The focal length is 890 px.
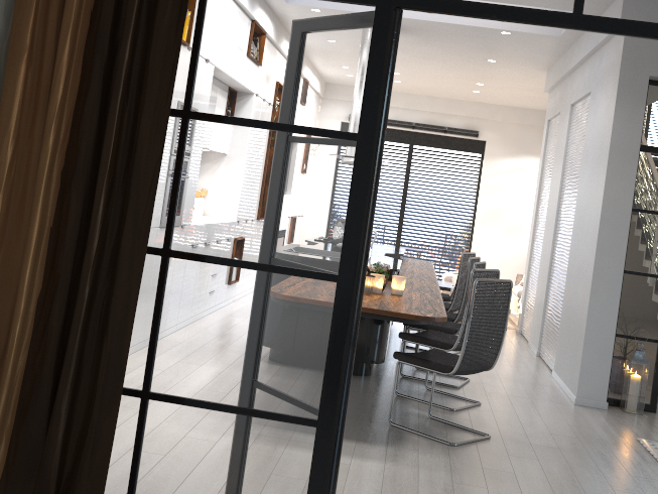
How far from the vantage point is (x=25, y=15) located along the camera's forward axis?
298 cm

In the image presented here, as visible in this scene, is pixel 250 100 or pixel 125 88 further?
pixel 250 100

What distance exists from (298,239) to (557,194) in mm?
6857

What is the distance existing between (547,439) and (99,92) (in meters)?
4.16

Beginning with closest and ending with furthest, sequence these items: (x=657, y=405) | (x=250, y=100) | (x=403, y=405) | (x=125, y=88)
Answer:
(x=125, y=88), (x=250, y=100), (x=403, y=405), (x=657, y=405)

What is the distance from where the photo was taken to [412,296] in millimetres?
6031

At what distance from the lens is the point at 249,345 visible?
3.28m

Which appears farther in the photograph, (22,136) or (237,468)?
(237,468)

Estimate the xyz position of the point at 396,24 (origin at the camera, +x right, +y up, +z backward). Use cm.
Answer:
(24, 80, -315)

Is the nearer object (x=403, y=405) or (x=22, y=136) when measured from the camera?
(x=22, y=136)

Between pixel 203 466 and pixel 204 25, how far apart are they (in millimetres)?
1606

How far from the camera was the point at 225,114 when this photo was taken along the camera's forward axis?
3251 millimetres

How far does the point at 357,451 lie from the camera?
509 centimetres

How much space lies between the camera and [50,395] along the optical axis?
3.01 m

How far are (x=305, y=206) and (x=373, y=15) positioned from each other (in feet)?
2.40

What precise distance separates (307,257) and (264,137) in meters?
0.46

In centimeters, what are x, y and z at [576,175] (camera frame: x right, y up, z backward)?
(242, 70, -870)

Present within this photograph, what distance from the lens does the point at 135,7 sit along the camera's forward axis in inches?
114

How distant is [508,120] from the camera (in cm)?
1539

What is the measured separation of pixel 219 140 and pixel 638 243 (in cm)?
508

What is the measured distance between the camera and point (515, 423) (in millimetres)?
6310

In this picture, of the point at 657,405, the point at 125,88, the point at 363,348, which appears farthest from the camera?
the point at 657,405

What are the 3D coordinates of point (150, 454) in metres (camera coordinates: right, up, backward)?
(-0.65, -0.75, -3.33)
